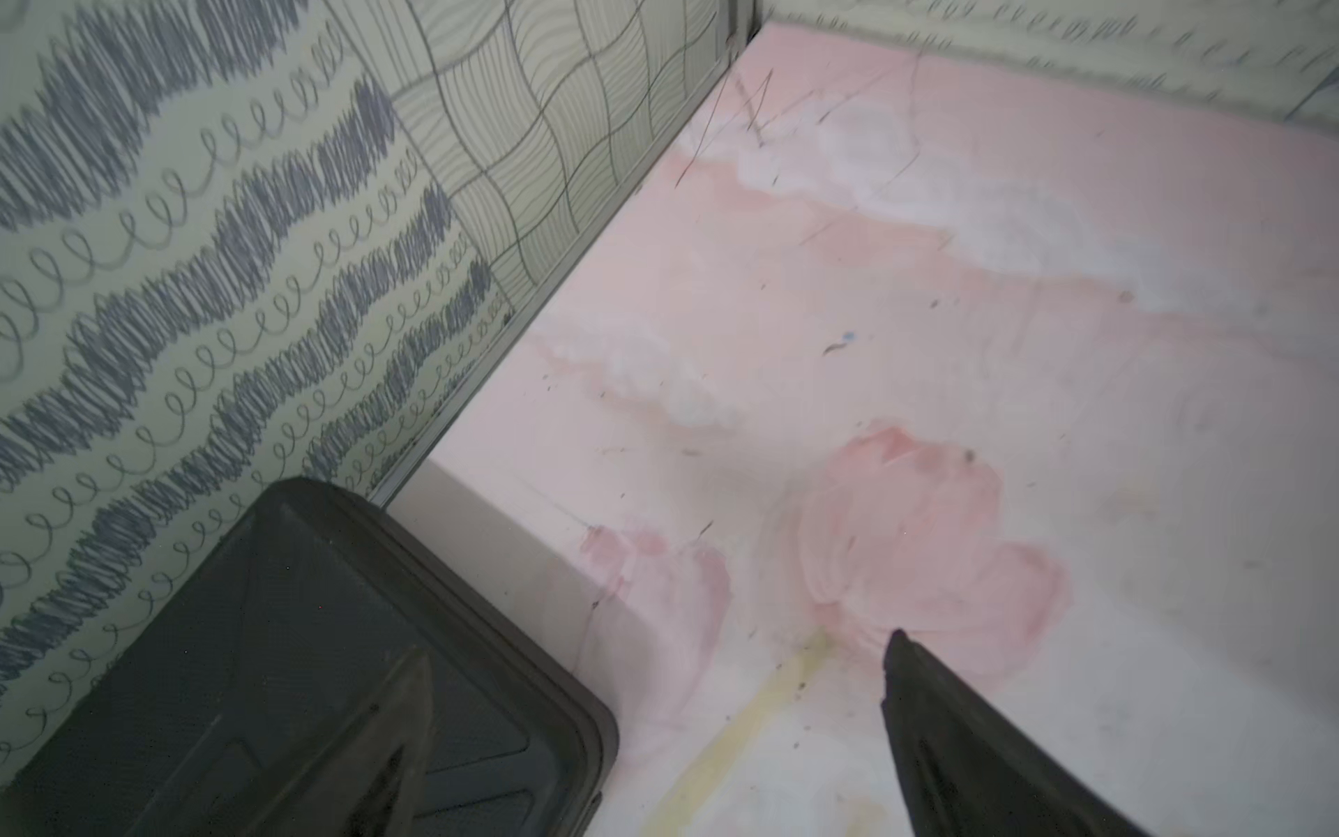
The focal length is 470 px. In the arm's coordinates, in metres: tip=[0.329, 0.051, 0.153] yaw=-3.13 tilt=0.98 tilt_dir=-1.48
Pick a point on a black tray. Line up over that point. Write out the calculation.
Black tray: at (326, 653)
Going straight down, the gripper lands at: (693, 680)
Gap right in the image: about -0.130 m
Gap up in the image: about 0.008 m
Image right, in the arm's axes = (cos(yaw), sin(yaw)) = (cos(-3.13), sin(-3.13)) = (-1.000, -0.012)
Image up, in the arm's axes = (-sin(yaw), cos(yaw)) = (0.012, -1.000)
Move = gap right * image right + gap up * image up = -0.130 * (-1.000, -0.012) + 0.008 * (0.012, -1.000) = (0.130, -0.006) m
Goal = tip + move = (0.329, 0.051) + (0.130, -0.006) = (0.459, 0.045) m
Length of the move = sqrt(0.130^2 + (-0.006)^2) = 0.130 m
Lined up to begin with (within 0.02 m)? 0.130 >= 0.02, so no
